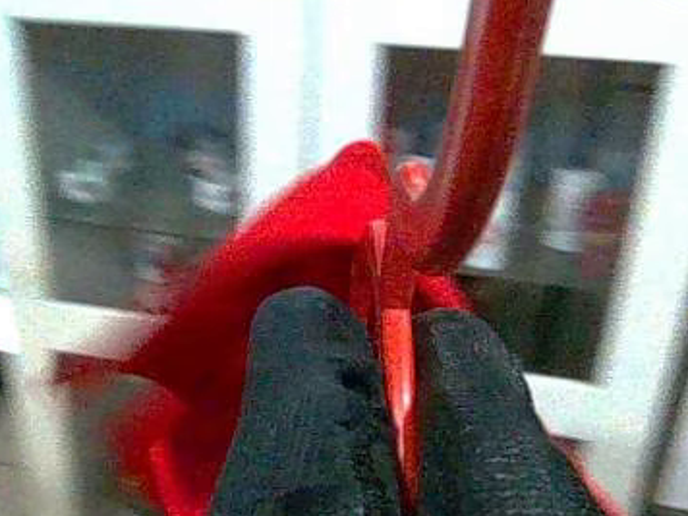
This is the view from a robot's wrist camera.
How far away does the spot at pixel (114, 230) sit from the point where this was shot?
Options: 0.141 m | 0.488 m | 0.263 m | 0.908 m
Answer: 0.908 m
What depth does the camera see the spot at pixel (656, 194) at?
Options: 0.362 m | 3.143 m | 1.529 m | 0.744 m
Answer: 0.744 m
Figure out whether the spot at pixel (634, 476) or the spot at pixel (242, 487) is nearer the camera.
Options: the spot at pixel (242, 487) | the spot at pixel (634, 476)
Answer: the spot at pixel (242, 487)
